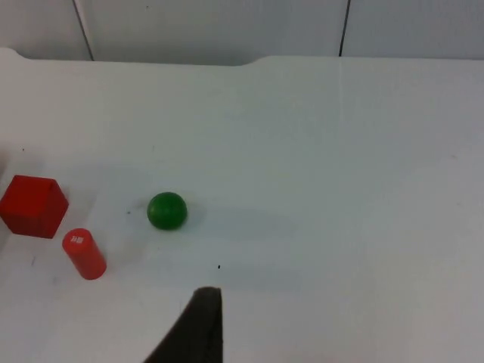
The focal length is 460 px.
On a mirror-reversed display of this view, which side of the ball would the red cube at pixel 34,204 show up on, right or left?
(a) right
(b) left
(a) right
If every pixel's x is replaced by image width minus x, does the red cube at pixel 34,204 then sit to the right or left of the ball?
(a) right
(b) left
(a) right
